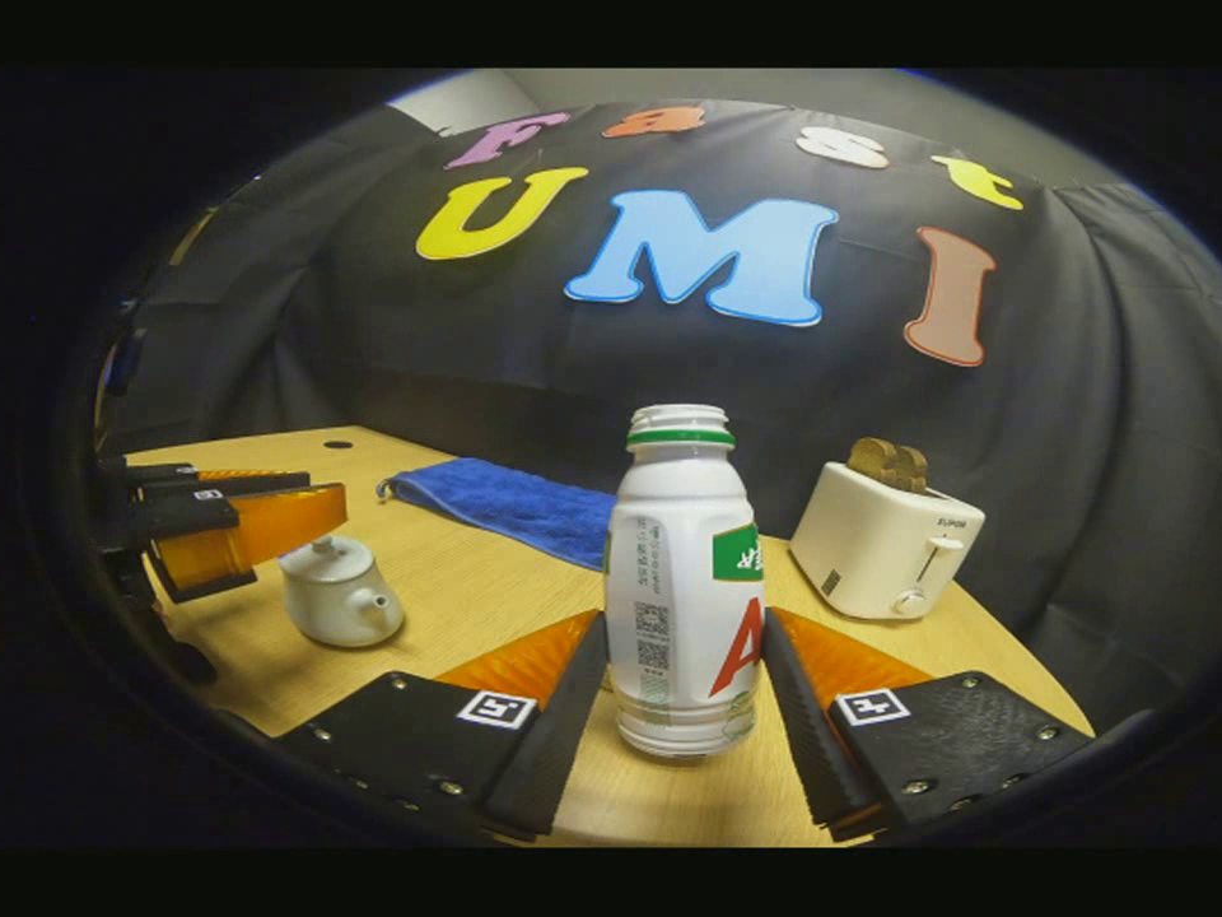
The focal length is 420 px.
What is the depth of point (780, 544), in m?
0.560
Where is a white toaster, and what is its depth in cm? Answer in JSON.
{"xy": [880, 539], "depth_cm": 32.2}
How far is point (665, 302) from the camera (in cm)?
54.4
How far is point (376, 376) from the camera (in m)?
0.675
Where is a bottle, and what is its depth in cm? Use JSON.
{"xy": [682, 533], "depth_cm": 12.3}
